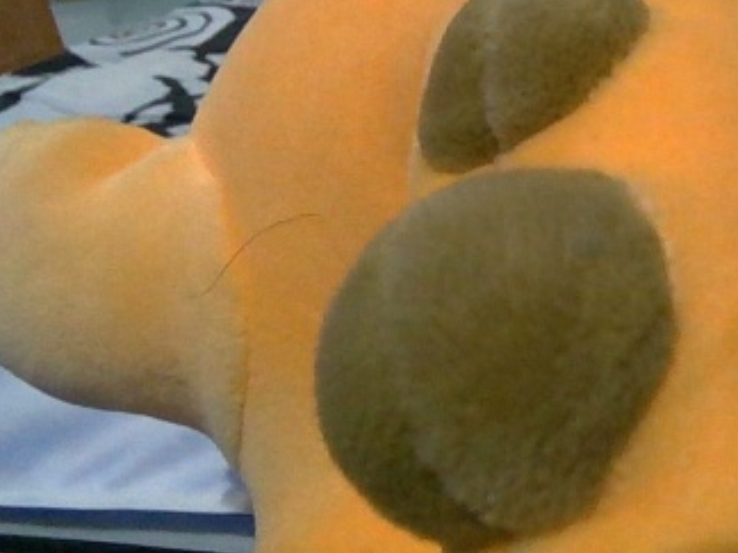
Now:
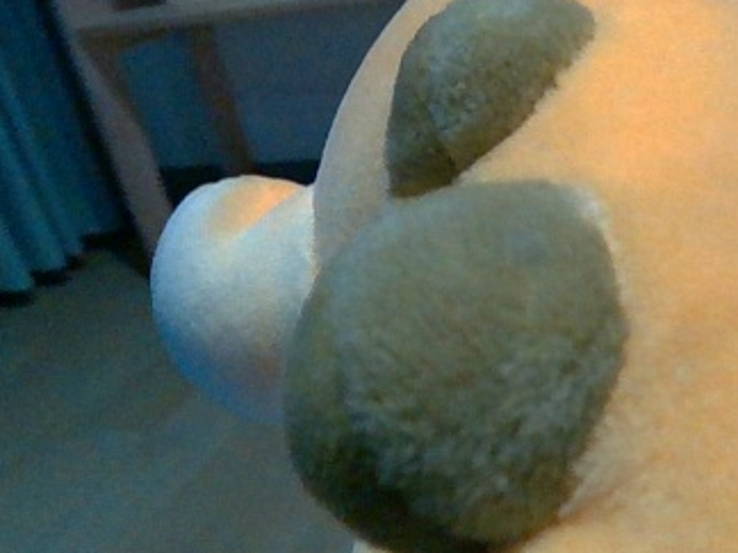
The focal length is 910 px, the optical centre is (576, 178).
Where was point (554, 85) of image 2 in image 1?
[609, 75]
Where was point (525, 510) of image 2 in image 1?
on the gripper
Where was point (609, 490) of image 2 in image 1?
moved
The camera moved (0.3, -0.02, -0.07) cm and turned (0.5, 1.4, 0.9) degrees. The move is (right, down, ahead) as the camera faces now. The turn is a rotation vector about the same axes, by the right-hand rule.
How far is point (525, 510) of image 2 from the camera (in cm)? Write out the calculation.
Match in image 1: it moves with the camera, so can't triangulate
Depth ≈ 5.4 cm
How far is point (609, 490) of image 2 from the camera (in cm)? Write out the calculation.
Match in image 1: it moved, so can't triangulate
Depth ≈ 5.6 cm
